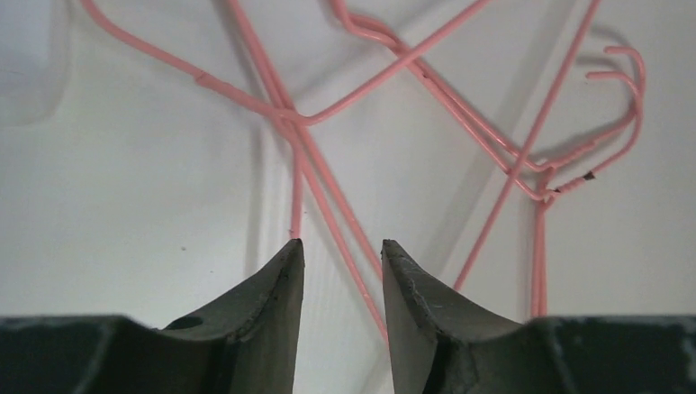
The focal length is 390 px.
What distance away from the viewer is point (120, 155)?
16.2 centimetres

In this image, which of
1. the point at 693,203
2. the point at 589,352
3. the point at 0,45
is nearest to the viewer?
the point at 589,352

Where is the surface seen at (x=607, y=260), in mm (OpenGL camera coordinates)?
(181, -44, -268)

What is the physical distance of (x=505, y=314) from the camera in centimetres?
24.1

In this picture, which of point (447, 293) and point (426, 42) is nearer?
point (447, 293)

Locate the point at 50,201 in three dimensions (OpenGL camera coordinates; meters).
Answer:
(-0.120, -0.002, -0.155)

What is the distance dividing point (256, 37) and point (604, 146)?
231mm

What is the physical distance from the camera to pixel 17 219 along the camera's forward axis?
151 millimetres

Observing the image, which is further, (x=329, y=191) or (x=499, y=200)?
(x=499, y=200)

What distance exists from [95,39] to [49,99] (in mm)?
30

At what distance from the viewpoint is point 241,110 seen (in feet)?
0.582

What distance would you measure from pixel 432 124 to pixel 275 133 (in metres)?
0.086

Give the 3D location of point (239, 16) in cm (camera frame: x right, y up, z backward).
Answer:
(-4.9, 8.1, -17.4)

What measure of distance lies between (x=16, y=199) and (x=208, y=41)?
0.328ft

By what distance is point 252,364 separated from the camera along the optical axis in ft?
0.218

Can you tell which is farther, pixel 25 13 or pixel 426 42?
pixel 426 42

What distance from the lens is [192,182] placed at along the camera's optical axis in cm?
17.2

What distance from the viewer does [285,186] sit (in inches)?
7.37

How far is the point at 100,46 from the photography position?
157mm

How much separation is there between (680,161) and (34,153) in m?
0.394

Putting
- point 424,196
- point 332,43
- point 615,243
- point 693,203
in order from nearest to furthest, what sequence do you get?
1. point 332,43
2. point 424,196
3. point 615,243
4. point 693,203

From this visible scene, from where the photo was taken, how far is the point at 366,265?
205mm
